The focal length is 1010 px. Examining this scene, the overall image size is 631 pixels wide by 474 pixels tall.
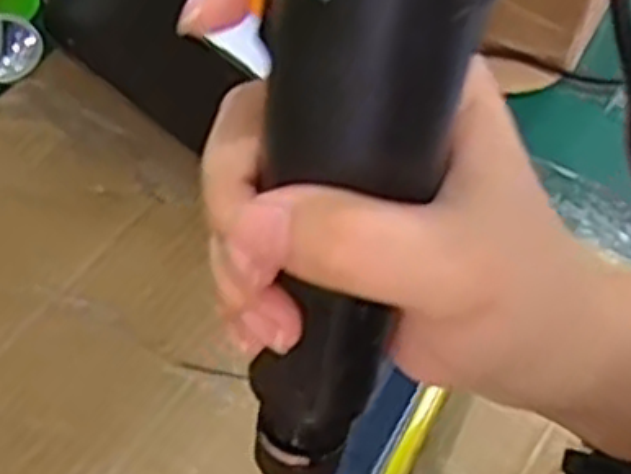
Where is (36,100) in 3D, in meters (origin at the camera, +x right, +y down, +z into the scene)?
(-0.149, -0.073, 0.534)

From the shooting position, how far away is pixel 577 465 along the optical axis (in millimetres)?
332

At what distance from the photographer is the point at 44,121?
52.9cm

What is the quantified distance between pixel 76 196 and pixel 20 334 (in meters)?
0.088

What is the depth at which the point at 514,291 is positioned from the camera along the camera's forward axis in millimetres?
218

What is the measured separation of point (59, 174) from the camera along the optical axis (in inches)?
19.97

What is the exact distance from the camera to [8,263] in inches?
18.30

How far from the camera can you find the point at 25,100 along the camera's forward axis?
1.746 feet

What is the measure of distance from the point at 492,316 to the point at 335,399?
0.062 meters

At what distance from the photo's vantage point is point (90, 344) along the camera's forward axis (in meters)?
0.435

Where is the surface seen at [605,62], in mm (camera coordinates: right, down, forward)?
(148, -89, 544)

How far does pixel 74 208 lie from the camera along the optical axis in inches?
19.30

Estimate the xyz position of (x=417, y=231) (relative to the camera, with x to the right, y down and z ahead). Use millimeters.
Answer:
(20, -1, 206)

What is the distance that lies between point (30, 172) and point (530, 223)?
0.342 metres

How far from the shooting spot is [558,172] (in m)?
0.514
